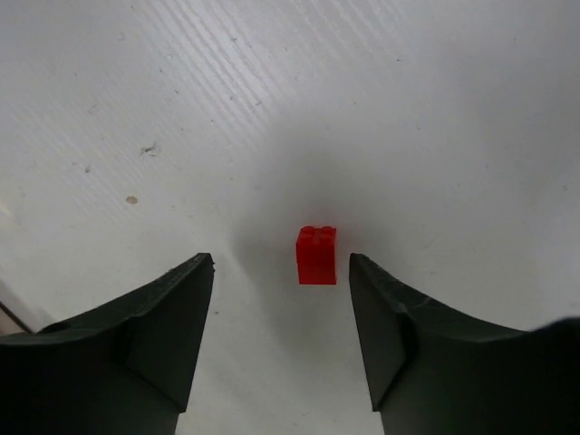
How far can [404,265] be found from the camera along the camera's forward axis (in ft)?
0.515

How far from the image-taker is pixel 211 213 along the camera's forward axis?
163 mm

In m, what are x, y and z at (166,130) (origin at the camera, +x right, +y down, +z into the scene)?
(-0.054, -0.039, 0.151)

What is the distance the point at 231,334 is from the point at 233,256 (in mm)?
48

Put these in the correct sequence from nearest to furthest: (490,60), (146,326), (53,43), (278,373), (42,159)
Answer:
(146,326) → (490,60) → (53,43) → (42,159) → (278,373)

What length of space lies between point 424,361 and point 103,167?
0.156 metres

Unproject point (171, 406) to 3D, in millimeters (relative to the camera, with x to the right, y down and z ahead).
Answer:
(-36, 54, 104)

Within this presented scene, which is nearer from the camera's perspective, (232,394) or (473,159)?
(473,159)

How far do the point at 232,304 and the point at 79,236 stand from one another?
0.282 feet

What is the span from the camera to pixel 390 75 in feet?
0.423

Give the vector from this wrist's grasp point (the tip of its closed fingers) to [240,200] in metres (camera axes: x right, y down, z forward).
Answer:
(-0.017, -0.026, 0.008)

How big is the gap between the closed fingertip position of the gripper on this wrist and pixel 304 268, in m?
0.011

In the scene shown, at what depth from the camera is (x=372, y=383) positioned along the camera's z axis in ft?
0.366

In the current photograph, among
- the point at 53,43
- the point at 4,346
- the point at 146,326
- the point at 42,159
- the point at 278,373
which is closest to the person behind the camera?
the point at 4,346

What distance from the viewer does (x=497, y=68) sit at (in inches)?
4.83

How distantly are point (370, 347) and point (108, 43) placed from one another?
15.2 cm

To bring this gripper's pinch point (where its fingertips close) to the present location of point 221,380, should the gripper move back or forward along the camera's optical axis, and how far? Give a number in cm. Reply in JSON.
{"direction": "forward", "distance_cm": 5.4}

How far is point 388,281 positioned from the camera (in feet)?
0.356

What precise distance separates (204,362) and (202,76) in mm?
150

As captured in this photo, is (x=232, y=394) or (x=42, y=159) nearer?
(x=42, y=159)

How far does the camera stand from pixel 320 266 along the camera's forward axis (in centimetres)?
14.8

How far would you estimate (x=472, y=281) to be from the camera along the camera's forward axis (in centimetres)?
15.5

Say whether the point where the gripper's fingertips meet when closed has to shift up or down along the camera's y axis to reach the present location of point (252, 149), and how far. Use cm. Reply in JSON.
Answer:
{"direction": "up", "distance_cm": 4.6}

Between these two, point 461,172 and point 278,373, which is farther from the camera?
point 278,373

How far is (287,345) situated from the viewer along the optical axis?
0.608 ft

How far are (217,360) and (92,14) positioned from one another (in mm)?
174

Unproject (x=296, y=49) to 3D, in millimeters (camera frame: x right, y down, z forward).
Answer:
(2, -64, 131)
